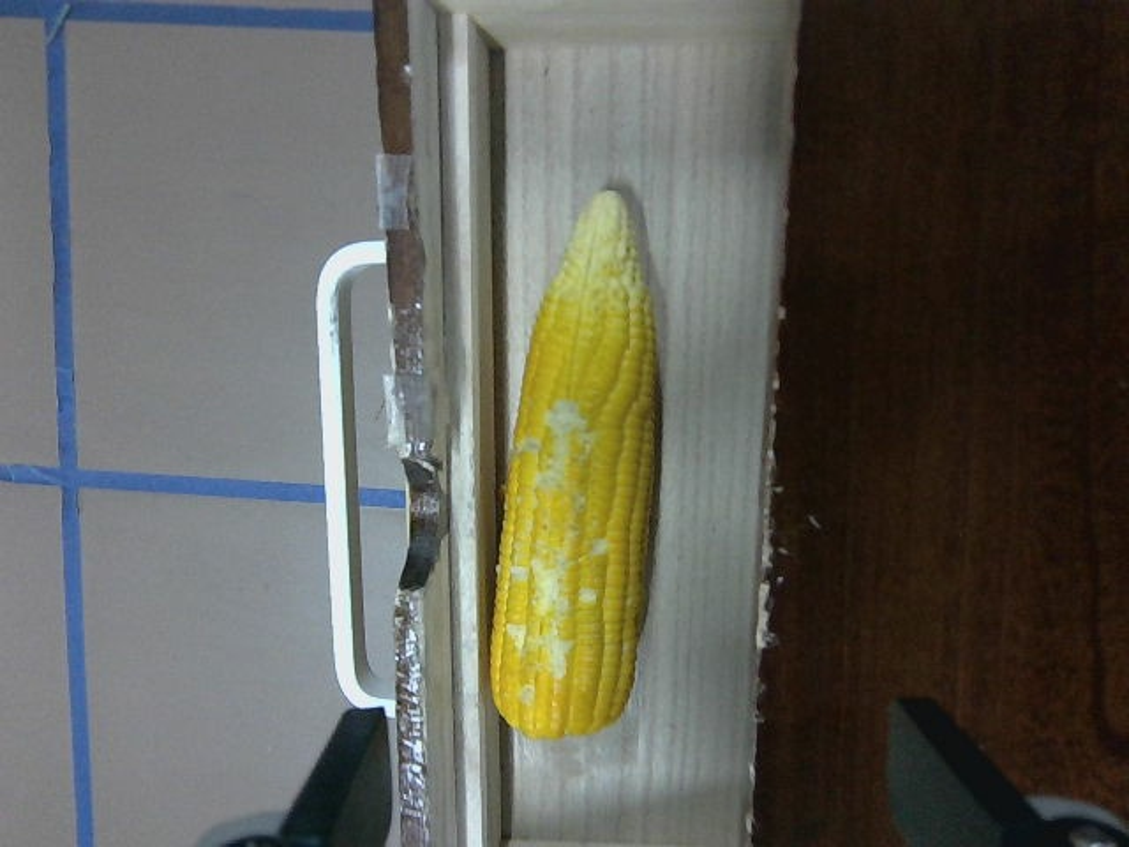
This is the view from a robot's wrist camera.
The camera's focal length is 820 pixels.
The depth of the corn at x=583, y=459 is 269 mm.
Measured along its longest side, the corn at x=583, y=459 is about 190 mm.
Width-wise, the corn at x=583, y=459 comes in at 49 mm.
